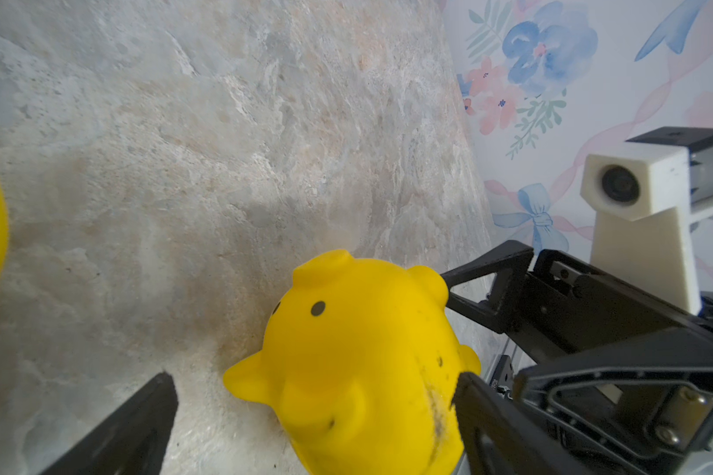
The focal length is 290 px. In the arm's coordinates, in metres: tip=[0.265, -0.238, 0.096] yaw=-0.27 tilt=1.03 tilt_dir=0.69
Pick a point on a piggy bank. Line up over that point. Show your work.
Piggy bank: at (359, 362)
Spot straight below the gripper: (206, 360)
Error right in the picture ≈ 0.025 m
Error up in the picture ≈ 0.004 m
Picture right, in the arm's axes = (cos(yaw), sin(yaw)) = (cos(-0.27), sin(-0.27)) = (0.964, -0.267)
Picture up, in the arm's axes = (-sin(yaw), cos(yaw)) = (0.267, 0.964)
Move = error right * picture right + error up * picture up = 0.025 * (0.964, -0.267) + 0.004 * (0.267, 0.964) = (0.025, -0.003) m
Goal = tip + move = (0.265, -0.238) + (0.025, -0.003) = (0.290, -0.241) m
Length of the move = sqrt(0.025^2 + (-0.003)^2) = 0.025 m
Lined up already (within 0.02 m)? 0.025 >= 0.02, so no
